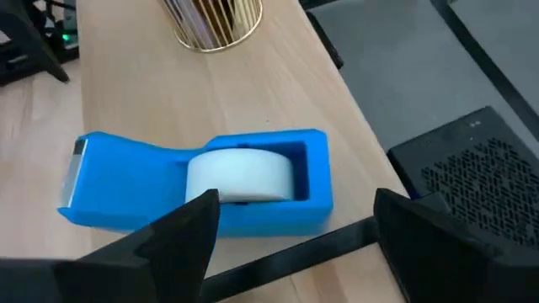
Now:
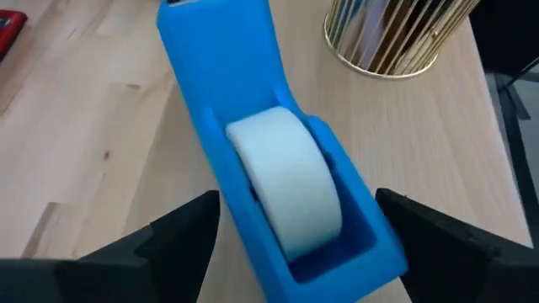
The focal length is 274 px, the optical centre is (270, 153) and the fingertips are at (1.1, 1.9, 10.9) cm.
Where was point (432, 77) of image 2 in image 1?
[265, 27]
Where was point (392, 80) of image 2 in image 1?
[236, 45]
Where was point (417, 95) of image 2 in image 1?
[258, 49]
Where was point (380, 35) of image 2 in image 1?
[204, 20]
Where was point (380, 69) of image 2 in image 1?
[224, 43]
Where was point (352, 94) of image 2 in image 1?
[211, 71]
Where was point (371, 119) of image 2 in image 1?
[230, 81]
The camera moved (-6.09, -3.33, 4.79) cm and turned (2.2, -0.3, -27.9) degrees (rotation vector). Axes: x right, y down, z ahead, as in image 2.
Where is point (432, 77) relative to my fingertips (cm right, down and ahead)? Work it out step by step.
Match in image 1: (265, 27)
Lens distortion: small
With the camera's turn undone = (265, 27) rotated by (-2.2, 0.3, 27.9) degrees = (323, 51)
Parallax in x = 323 - 432 = -109 px
Pixels from centre = 323 - 270 = 53 px
Depth = (focal length · move right - pixels from centre · move ahead) / parallax = (274 · (-6.09) - 53 · 4.79) / (-109) = (-1668.66 - 253.87) / (-109) = -1922.53 / (-109) = 17.6 cm
Right of the camera = (x - centre x) · depth / focal length = (432 - 270) · 17.6 / 274 = 10.4 cm
Down from the camera = (y - centre y) · depth / focal length = (77 - 153) · 17.6 / 274 = -4.9 cm
Offset = (right, down, depth) - fingertips = (10.4, -4.9, 17.6) - (1.1, 1.9, 10.9) = (9.3, -6.8, 6.7) cm
Would the fingertips close on that exact spot? no
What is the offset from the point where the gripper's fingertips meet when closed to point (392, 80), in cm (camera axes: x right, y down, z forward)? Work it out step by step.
Match in image 1: (236, 45)
Lens distortion: small
With the camera's turn undone = (236, 45) rotated by (-2.2, 0.3, 27.9) degrees = (289, 54)
Parallax in x = 289 - 392 = -103 px
Pixels from centre = 289 - 270 = 19 px
Depth = (focal length · move right - pixels from centre · move ahead) / parallax = (274 · (-6.09) - 19 · 4.79) / (-103) = (-1668.66 - 91.01) / (-103) = -1759.67 / (-103) = 17.1 cm
Right of the camera = (x - centre x) · depth / focal length = (392 - 270) · 17.1 / 274 = 7.6 cm
Down from the camera = (y - centre y) · depth / focal length = (80 - 153) · 17.1 / 274 = -4.6 cm
Offset = (right, down, depth) - fingertips = (7.6, -4.6, 17.1) - (1.1, 1.9, 10.9) = (6.5, -6.5, 6.2) cm
Would the fingertips close on that exact spot? no
